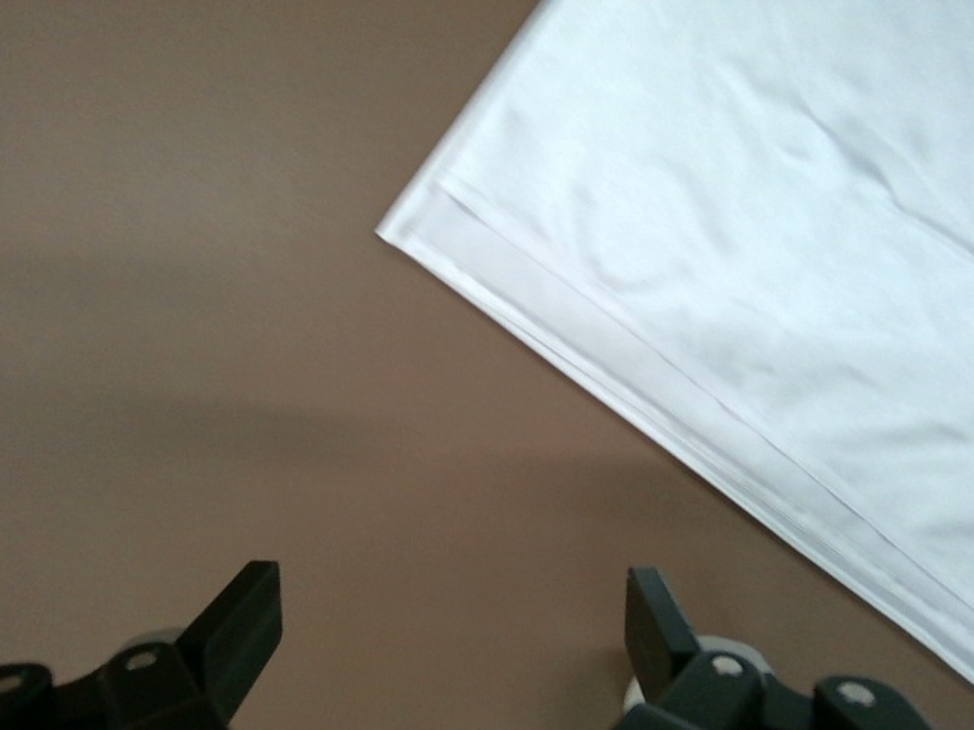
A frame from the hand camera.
<question>what correction lines the end effector up with the white cloth @ (708,201)? horizontal and vertical
a) left 0.13 meters, then down 0.14 meters
b) left 0.13 meters, then up 0.14 meters
c) right 0.13 meters, then down 0.14 meters
d) right 0.13 meters, then up 0.14 meters</question>
<answer>d</answer>
<question>How far must the end effector move forward until its tips are level with the white cloth @ (708,201)?
a) 0.36 meters
b) 0.17 meters</question>
<answer>b</answer>
